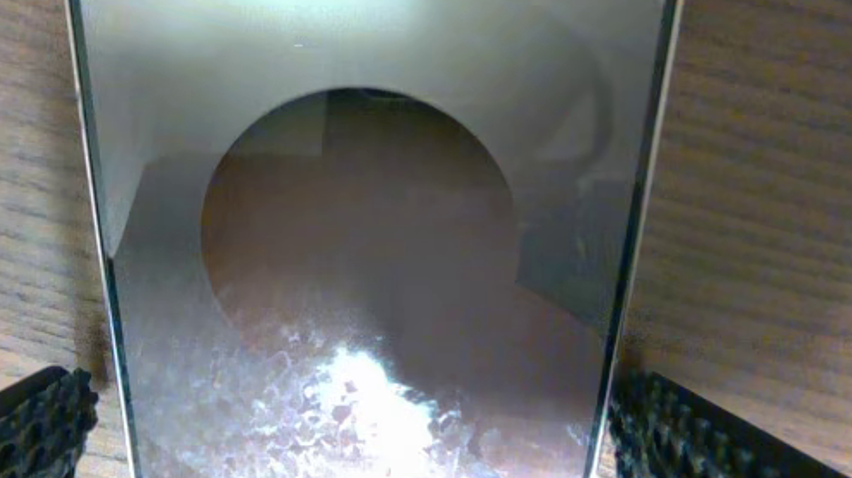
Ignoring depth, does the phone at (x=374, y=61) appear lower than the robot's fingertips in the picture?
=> no
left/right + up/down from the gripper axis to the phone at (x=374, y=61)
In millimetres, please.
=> right 4; up 56
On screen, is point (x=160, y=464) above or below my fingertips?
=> below
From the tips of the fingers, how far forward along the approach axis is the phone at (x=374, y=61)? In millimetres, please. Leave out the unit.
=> 8
